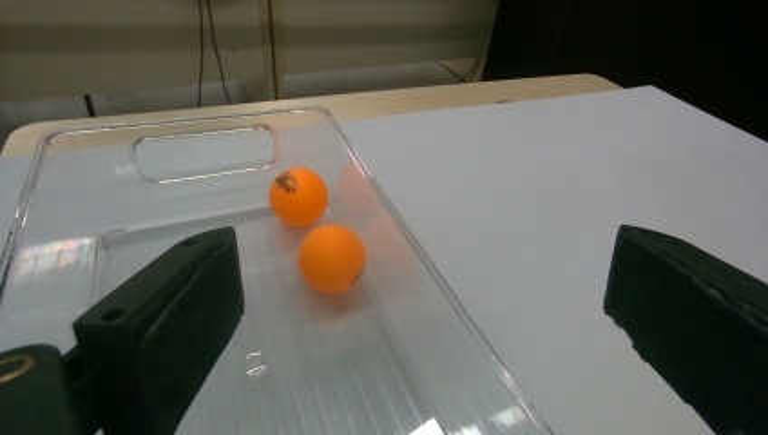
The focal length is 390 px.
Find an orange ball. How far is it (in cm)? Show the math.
Location: (332, 249)
Edge pixels: (297, 259), (364, 259)
Apparent span = 364 − 297 = 67 px
True span ≈ 3.8 cm
Depth = focal length × true span ÷ apparent span = 390 × 3.8 ÷ 67 = 22.1 cm
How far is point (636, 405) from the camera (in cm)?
21.5
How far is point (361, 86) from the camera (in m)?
1.609
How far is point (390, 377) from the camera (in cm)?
21.0
